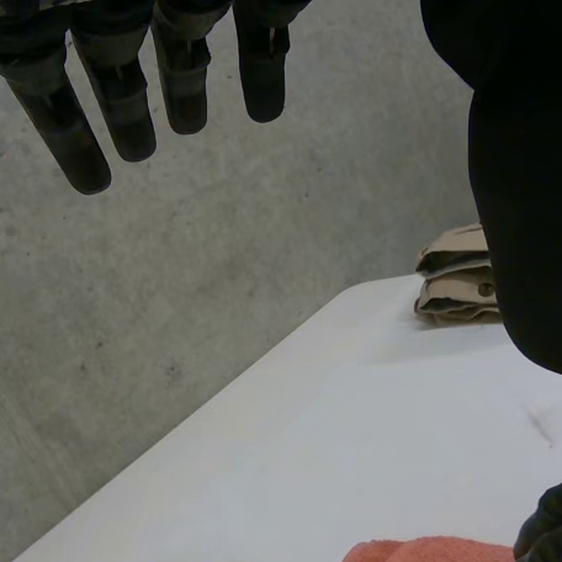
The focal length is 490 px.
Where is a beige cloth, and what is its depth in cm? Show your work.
Position in the image: (457, 290)
Edge pixels: (443, 233), (459, 322)
Span in pixels = sqrt((459 - 443)^2 + (322 - 233)^2) = 90 px
Real span ≈ 11.5 cm
Distance = focal length * real span / span in pixels = 490 * 11.5 / 90 = 62.6 cm
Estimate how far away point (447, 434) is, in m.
0.43
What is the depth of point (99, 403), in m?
0.67
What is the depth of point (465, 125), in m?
1.46
